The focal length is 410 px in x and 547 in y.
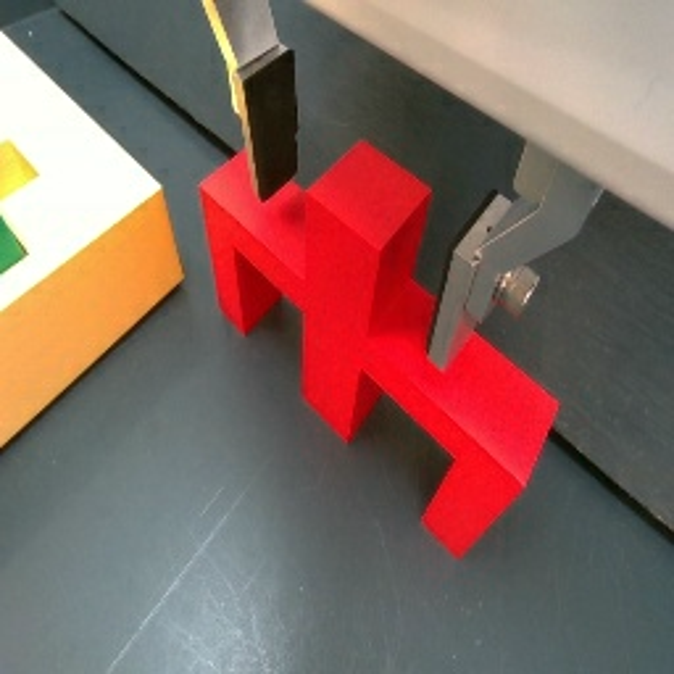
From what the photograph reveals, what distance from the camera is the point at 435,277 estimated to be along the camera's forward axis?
22.5 centimetres

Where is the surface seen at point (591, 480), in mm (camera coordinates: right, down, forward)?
(129, 53, 201)

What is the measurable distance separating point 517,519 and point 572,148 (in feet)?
0.518

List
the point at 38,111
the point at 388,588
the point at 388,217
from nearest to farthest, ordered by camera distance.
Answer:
the point at 388,217 → the point at 388,588 → the point at 38,111

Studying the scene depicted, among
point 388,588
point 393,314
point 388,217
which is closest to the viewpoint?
point 388,217

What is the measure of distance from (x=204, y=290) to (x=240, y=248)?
0.068 meters

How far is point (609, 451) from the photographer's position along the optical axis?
19.3 centimetres

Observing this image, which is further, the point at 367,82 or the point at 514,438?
the point at 367,82

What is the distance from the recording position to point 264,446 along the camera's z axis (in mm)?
199

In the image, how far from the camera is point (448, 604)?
0.565 ft

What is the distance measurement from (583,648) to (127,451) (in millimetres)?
209

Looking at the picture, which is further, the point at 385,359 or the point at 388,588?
the point at 388,588

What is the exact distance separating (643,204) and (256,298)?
0.179 meters

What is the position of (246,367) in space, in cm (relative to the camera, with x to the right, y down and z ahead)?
(-4.4, 1.2, 21.8)

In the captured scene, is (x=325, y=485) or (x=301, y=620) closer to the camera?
(x=301, y=620)

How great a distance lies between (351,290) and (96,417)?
141 mm

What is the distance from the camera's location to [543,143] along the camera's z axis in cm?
7.1

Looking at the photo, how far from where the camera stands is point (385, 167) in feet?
0.459

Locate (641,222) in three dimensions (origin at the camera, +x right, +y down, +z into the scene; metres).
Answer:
(0.140, -0.039, 0.183)

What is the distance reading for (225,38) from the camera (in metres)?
0.128

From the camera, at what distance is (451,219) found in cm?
22.0

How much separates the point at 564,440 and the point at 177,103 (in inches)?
12.05

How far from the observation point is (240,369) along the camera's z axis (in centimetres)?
21.7
